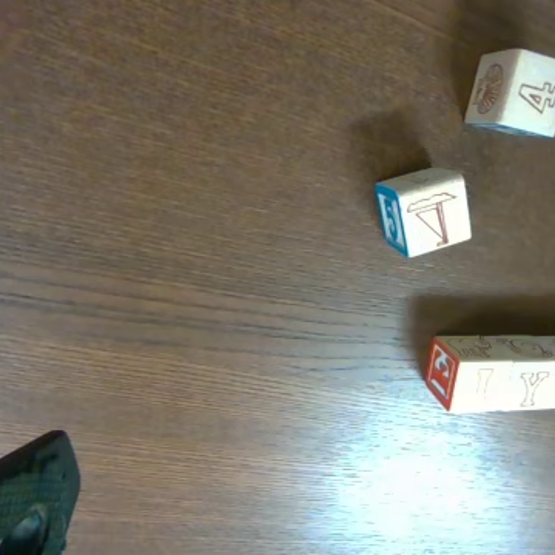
<question>Would the pale block near <521, 85> have to move leftward in the picture to reach its centre?</question>
<answer>yes</answer>
<question>If you trim the photo inward from its left edge, which gets cut off first, the line drawing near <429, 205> or the pale block near <521, 85>?</question>
<answer>the line drawing</answer>
<question>If the line drawing switched sides relative to the gripper, would it end up on the camera's left?</question>
<answer>yes</answer>
<question>Going from the bottom of the image toward the top, which do you get to later: the pale block near <521, 85> or the line drawing?</question>
<answer>the pale block</answer>
